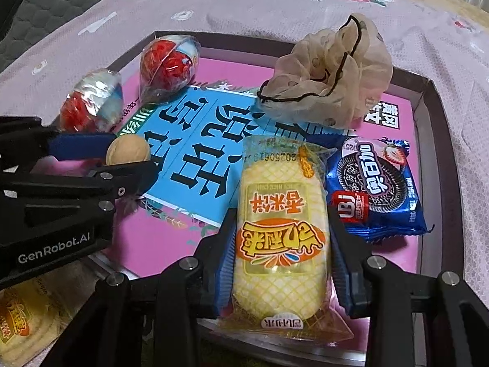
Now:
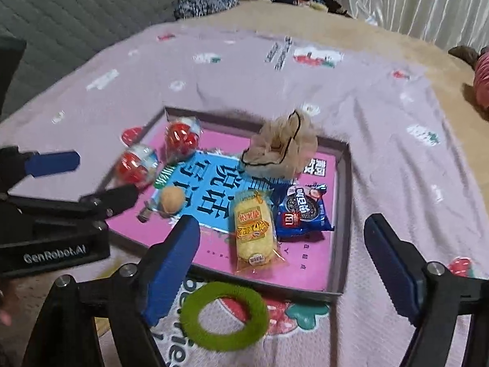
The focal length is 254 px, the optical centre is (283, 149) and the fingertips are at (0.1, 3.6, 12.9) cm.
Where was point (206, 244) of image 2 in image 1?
[173, 250]
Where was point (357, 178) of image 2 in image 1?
[450, 133]
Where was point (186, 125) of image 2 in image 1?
[171, 43]
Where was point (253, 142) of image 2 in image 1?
[279, 67]
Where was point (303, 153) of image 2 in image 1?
[366, 82]
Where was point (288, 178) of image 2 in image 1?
[340, 126]
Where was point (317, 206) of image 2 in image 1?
[402, 180]
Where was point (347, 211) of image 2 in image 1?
[448, 190]
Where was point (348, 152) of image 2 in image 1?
[432, 92]
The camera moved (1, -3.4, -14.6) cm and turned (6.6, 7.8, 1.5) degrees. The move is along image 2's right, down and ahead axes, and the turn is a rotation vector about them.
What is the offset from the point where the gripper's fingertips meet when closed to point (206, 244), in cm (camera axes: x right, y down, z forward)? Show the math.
In image 1: (173, 250)
Lens distortion: significant, but it mostly cancels in the depth
With the camera's turn undone = (173, 250) rotated by (-6.6, -7.8, -1.5) degrees = (124, 299)
Disparity in x = 124 - 206 = -82 px
Pixels from centre = 124 - 283 = -159 px
Depth = (focal length * move right - pixels from centre * move ahead) / disparity = (254 * 1 - (-159) * (-14.6)) / (-82) = (254 - 2321.4) / (-82) = -2067.4 / (-82) = 25.2 cm
Right of the camera ~ -8.4 cm
Down from the camera ~ 10.3 cm
From the fingertips = (right, down, depth) - fingertips = (-8.4, 10.3, 25.2) - (0.1, 3.6, 12.9) = (-8.5, 6.7, 12.3) cm
Between the fingers? no
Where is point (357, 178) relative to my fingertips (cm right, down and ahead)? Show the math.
In image 1: (450, 133)
Lens distortion: too large to triangulate
Depth by eye ~ 35.5 cm
Right of the camera ~ 10.8 cm
Down from the camera ~ 4.1 cm
From the fingertips = (right, down, depth) - fingertips = (10.8, 4.1, 35.5) - (0.1, 3.6, 12.9) = (10.7, 0.5, 22.6) cm
Between the fingers? no
